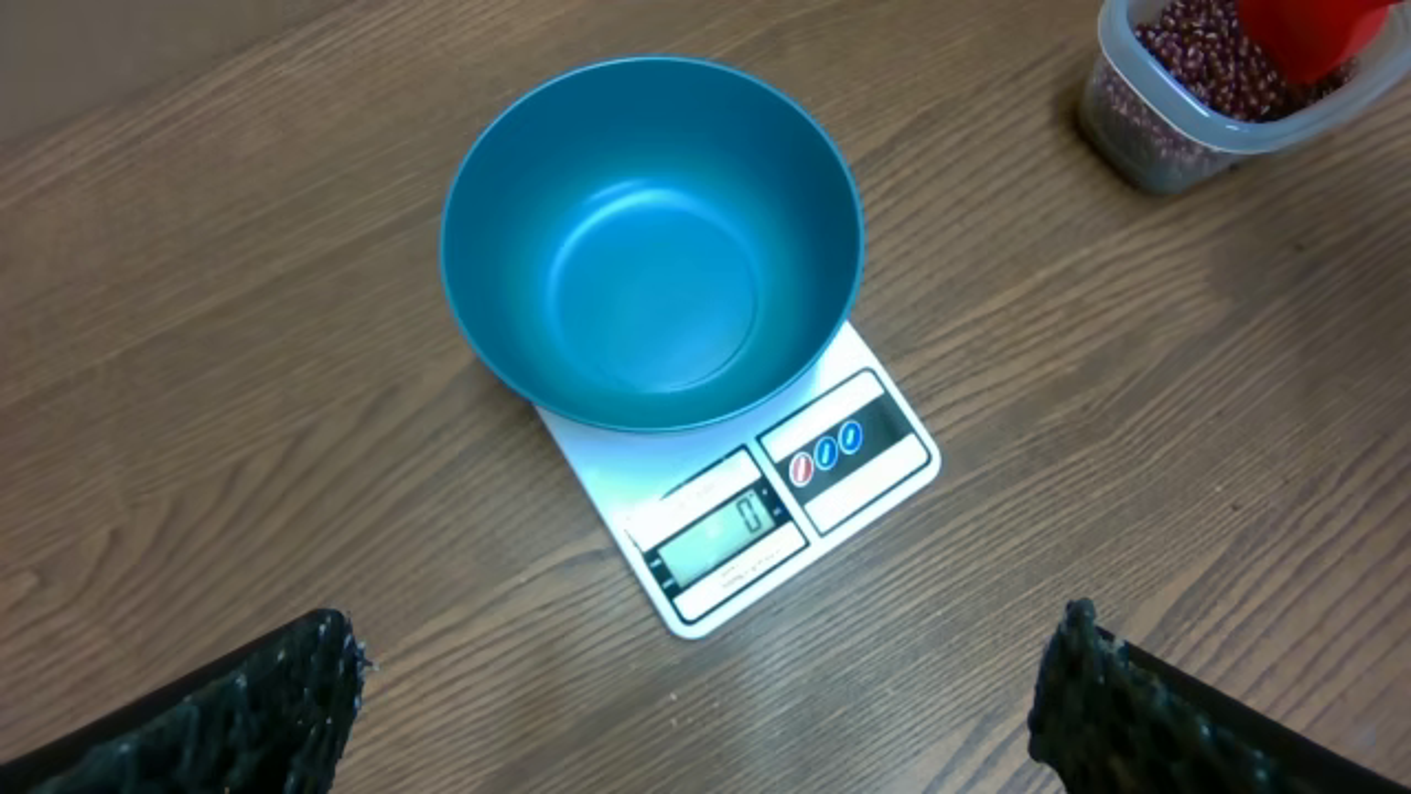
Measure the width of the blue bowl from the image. 0.17 metres
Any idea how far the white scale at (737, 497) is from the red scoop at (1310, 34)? 0.37 metres
